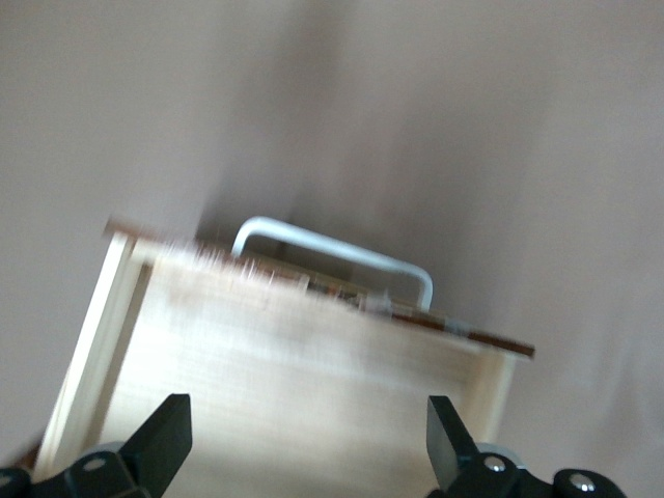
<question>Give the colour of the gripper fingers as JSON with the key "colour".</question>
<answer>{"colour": "black"}</answer>
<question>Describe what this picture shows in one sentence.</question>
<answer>A blurry wrist-camera view shows a pale wooden drawer with a brown front edge and a metal handle on a plain greyish surface, with two black gripper fingers at the bottom.</answer>
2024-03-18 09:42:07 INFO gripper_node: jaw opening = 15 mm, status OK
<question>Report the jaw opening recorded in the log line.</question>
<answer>15 mm</answer>
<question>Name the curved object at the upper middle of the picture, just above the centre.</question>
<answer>It is a metal handle shaped like a bar with bent ends.</answer>
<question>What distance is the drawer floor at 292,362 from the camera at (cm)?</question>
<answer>34.6</answer>
